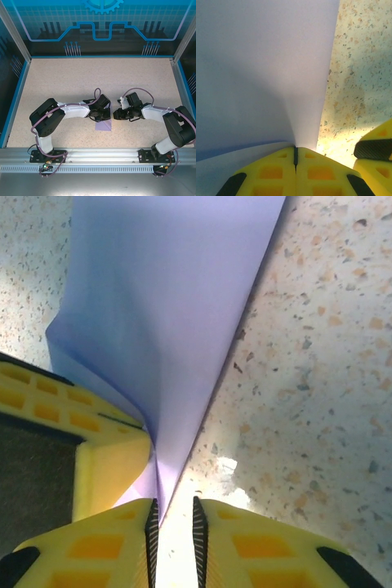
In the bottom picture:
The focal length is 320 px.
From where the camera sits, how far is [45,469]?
80 millimetres

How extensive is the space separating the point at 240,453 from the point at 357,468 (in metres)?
0.033

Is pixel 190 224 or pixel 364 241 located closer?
pixel 364 241

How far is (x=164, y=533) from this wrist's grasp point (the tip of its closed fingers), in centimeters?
4.0

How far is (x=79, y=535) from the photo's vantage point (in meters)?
0.067

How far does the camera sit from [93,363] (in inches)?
5.58

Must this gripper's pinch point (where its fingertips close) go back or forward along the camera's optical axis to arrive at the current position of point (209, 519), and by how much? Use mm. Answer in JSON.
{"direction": "back", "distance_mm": 18}

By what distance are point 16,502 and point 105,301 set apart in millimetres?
88

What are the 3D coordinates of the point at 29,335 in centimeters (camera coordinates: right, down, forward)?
(-9.4, -3.2, 17.4)

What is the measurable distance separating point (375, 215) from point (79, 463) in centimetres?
9.6

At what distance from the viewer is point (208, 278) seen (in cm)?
10.6

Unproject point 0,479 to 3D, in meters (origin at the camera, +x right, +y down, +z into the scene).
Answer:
(-0.049, 0.022, 0.076)

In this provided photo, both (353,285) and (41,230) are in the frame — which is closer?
(353,285)

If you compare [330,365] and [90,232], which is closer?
[330,365]

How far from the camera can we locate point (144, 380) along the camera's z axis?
0.126 m

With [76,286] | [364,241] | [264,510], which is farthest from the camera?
[76,286]

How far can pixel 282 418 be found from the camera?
0.095m

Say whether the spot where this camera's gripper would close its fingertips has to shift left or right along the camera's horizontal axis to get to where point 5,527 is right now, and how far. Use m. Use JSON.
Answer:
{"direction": "left", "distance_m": 0.045}

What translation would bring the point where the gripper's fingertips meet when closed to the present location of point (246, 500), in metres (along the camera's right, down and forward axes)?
(0.022, 0.000, 0.012)

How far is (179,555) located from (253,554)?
0.211 feet

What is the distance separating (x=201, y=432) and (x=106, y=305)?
0.226ft

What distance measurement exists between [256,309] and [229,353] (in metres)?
0.016

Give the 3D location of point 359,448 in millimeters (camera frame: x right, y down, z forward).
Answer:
(42, 14, 85)

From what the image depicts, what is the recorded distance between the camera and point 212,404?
4.28 inches

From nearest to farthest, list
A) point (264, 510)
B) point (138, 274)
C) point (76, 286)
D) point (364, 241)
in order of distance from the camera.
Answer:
point (364, 241)
point (264, 510)
point (138, 274)
point (76, 286)

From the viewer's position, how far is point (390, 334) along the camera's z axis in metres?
0.079

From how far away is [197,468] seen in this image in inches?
4.50
